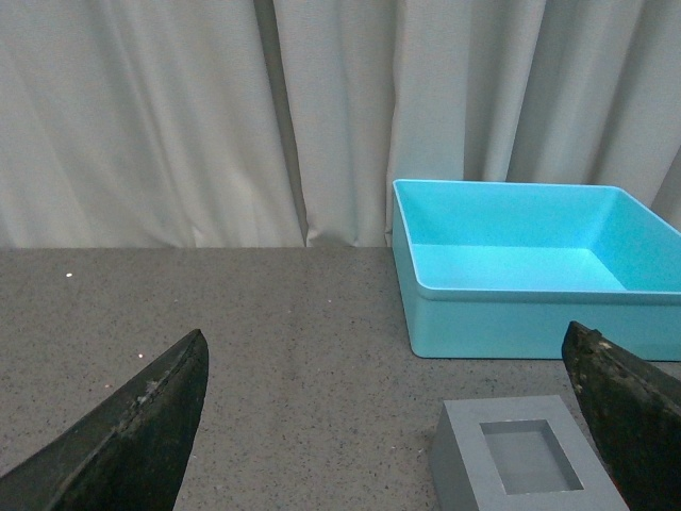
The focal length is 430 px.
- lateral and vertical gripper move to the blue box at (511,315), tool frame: Right 153 millimeters; down 178 millimeters
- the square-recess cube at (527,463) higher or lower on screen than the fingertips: Lower
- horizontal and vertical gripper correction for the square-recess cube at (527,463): Right 117 millimeters; down 195 millimeters
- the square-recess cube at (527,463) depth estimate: 286 millimeters
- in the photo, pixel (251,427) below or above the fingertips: Below
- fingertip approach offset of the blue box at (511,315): 243 millimeters
